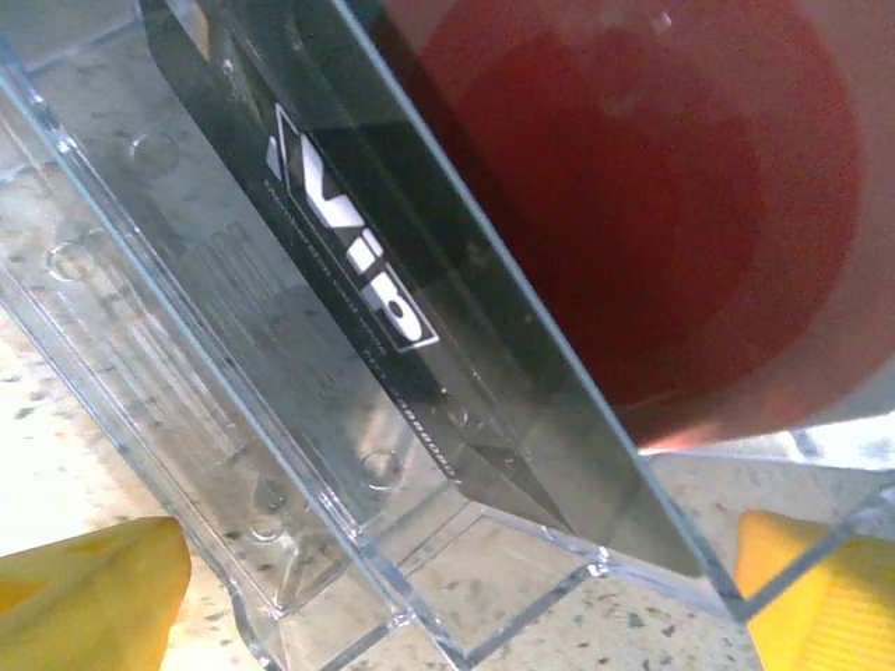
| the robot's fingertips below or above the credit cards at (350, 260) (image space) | below |
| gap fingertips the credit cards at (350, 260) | 0.051m |
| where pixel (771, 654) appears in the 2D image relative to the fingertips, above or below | below |
